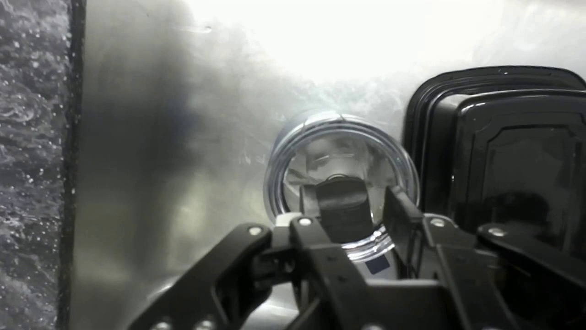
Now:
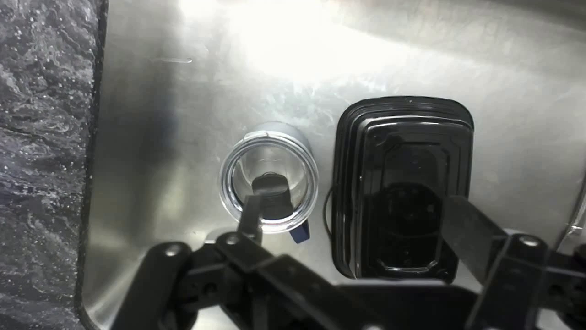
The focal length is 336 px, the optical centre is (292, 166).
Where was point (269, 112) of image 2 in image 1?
[315, 95]
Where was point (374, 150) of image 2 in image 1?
[471, 139]
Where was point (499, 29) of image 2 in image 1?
out of view
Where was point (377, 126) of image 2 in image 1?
[477, 106]
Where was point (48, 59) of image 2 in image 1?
out of view
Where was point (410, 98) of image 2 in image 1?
[505, 69]
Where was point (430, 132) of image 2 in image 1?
[553, 110]
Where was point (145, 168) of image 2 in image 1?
[153, 176]
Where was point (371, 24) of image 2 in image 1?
out of view
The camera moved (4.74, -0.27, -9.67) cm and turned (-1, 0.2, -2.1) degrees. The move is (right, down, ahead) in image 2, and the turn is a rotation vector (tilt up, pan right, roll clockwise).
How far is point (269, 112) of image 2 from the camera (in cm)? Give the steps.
In image 1: (315, 95)
Lens distortion: small
With the camera's turn undone = (315, 95) rotated by (1, -0.2, 2.1) degrees = (317, 90)
Disparity in x = 317 − 269 = 48 px
Pixels from centre = 317 − 292 = 25 px
Depth = (focal length × move right − pixels from centre × move ahead) ÷ disparity = (336 × 4.74 − 25 × (-9.67)) ÷ 48 = (1592.64 − (-241.75)) ÷ 48 = 1834.39 ÷ 48 = 38.2 cm
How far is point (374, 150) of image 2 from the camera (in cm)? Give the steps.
In image 1: (471, 139)
Lens distortion: small
With the camera's turn undone = (471, 139) rotated by (1, -0.2, 2.1) degrees = (471, 140)
Disparity in x = 471 − 374 = 97 px
Pixels from centre = 471 − 292 = 179 px
Depth = (focal length × move right − pixels from centre × move ahead) ÷ disparity = (336 × 4.74 − 179 × (-9.67)) ÷ 97 = (1592.64 − (-1730.93)) ÷ 97 = 3323.57 ÷ 97 = 34.3 cm
